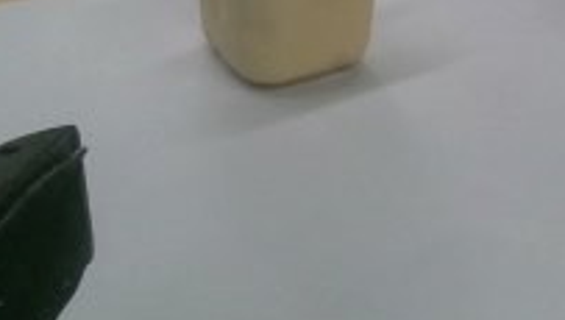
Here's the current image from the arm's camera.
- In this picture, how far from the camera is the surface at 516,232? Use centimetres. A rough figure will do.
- That's 24 cm.
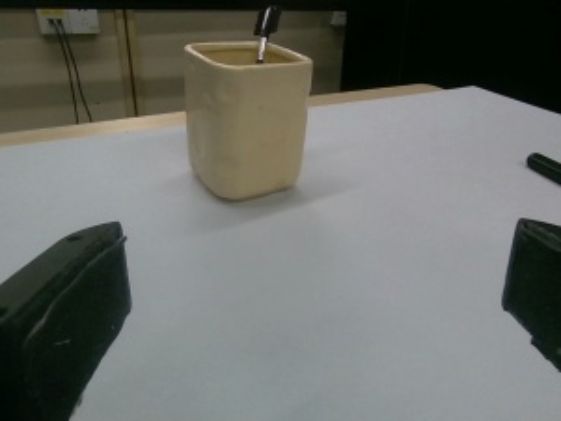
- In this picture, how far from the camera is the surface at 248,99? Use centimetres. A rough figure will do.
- That's 28 cm.
